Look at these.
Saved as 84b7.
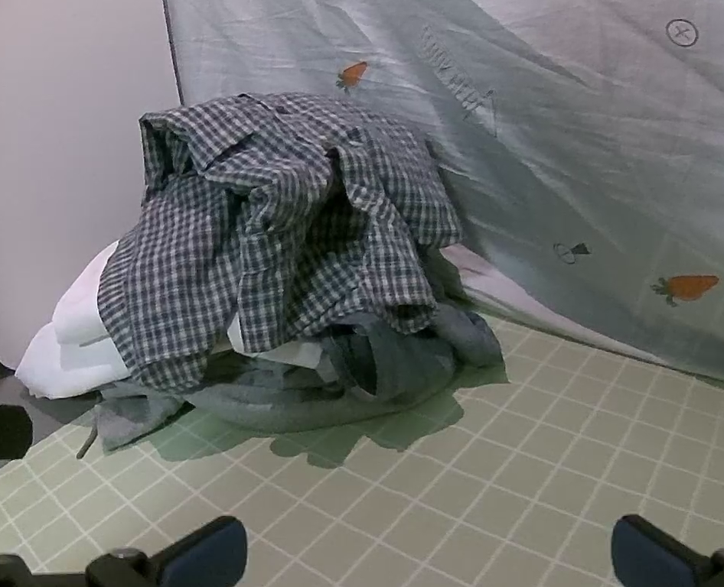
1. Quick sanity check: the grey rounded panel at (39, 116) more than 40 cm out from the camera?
Yes
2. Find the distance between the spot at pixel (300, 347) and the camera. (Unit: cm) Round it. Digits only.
52
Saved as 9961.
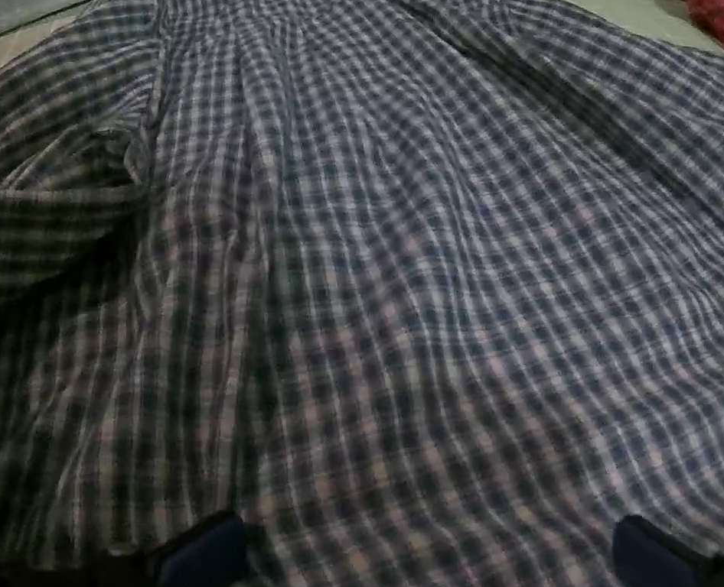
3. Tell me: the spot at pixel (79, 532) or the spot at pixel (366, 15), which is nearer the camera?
spot at pixel (79, 532)
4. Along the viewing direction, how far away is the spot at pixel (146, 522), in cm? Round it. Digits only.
14
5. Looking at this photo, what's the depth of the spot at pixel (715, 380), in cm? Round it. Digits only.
19
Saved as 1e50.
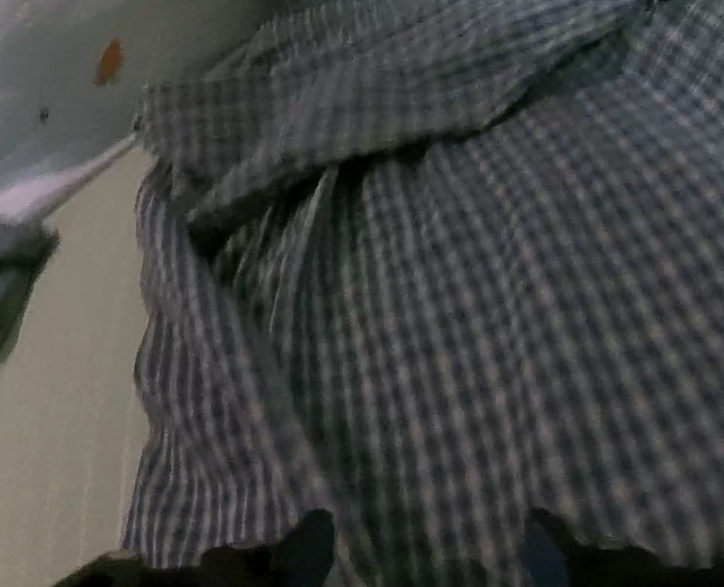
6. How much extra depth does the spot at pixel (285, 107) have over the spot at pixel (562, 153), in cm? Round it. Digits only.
15
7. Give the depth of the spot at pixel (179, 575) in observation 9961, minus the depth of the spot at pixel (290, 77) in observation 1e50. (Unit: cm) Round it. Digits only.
-33
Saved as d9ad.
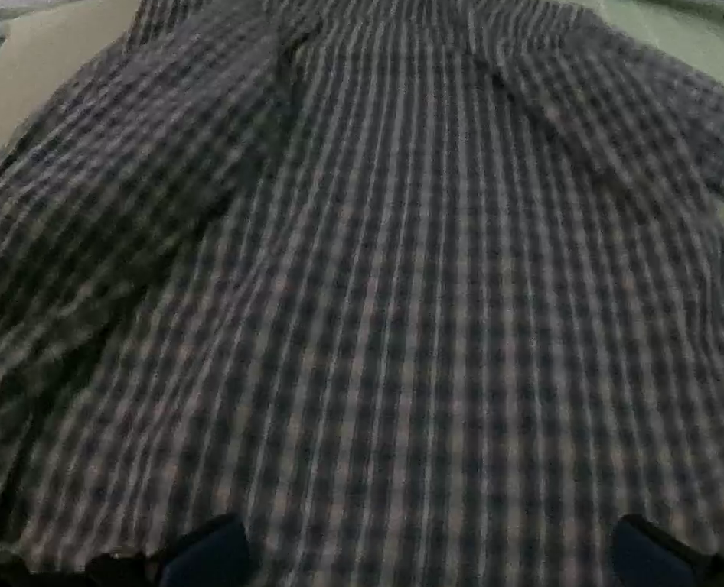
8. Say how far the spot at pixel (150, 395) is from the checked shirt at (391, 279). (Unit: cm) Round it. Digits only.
10
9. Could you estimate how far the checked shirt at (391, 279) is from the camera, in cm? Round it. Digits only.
21
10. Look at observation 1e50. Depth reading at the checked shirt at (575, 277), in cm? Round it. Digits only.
20
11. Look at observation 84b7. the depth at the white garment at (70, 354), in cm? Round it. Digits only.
58
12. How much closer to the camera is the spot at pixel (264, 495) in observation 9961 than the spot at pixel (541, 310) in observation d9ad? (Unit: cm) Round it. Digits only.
4
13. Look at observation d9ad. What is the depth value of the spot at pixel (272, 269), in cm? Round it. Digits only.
21
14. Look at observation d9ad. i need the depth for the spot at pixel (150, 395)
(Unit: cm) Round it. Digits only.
19
